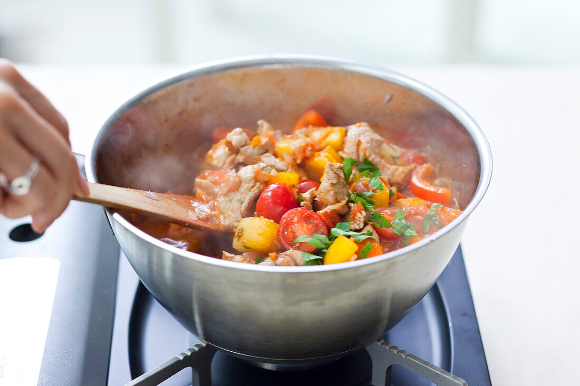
What's the additional depth of the spot at <334, 114> compared with the red tomato at pixel <299, 228>?
Answer: 11.6 cm.
Estimate the camera's range to the cooked pork piece at pixel <279, 260>.
Answer: 45.1 cm.
Estimate depth: the meat chunk at pixel <232, 196>.
Answer: 50.7 cm.
